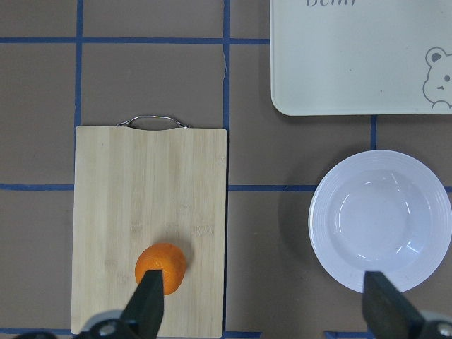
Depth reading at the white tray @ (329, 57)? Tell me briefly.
About 516 millimeters.
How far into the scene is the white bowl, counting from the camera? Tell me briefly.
522 millimeters or so.
